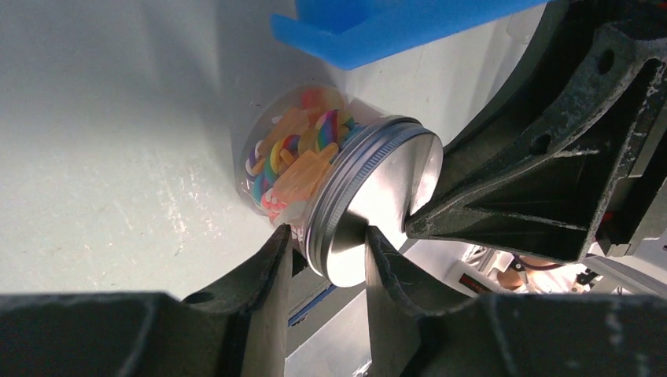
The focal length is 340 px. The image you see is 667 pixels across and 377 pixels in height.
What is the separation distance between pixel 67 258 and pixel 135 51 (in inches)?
3.10

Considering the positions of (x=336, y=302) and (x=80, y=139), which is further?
(x=336, y=302)

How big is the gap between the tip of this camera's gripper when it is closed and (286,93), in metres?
0.067

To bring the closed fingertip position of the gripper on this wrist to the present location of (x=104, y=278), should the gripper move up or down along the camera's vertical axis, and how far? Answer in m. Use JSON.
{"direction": "down", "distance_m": 0.019}

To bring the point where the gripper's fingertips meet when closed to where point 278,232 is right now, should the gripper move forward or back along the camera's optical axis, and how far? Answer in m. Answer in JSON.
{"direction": "back", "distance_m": 0.024}

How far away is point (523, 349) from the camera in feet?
0.100

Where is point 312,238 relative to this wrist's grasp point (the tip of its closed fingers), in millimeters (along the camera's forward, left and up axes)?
(-22, 6, -1)

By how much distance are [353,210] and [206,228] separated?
0.081 meters

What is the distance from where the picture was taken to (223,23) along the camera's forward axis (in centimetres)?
12.0

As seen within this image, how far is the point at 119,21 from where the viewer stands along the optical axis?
0.320ft

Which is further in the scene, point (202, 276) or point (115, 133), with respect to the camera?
point (202, 276)

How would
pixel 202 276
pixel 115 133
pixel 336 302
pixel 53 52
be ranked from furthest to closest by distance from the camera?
pixel 336 302
pixel 202 276
pixel 115 133
pixel 53 52

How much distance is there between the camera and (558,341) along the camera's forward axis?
3.1 cm

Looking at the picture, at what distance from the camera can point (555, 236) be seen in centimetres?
15.7

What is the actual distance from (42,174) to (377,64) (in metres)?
0.165

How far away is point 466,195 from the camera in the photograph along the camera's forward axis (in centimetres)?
15.1

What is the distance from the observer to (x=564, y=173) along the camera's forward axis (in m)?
0.139

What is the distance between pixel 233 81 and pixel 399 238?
0.106m

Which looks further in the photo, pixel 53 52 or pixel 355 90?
pixel 355 90

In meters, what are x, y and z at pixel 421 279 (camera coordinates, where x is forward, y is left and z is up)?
(0.084, -0.021, -0.023)

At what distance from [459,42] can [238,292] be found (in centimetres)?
25.9

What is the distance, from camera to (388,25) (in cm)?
7.9

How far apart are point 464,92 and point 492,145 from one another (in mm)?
175

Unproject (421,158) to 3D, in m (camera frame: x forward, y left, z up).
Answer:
(0.147, -0.037, 0.013)

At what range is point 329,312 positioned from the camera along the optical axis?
34.4 centimetres

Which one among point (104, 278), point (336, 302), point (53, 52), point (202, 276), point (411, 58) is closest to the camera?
point (53, 52)

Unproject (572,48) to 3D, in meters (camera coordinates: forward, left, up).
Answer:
(0.136, -0.096, 0.057)
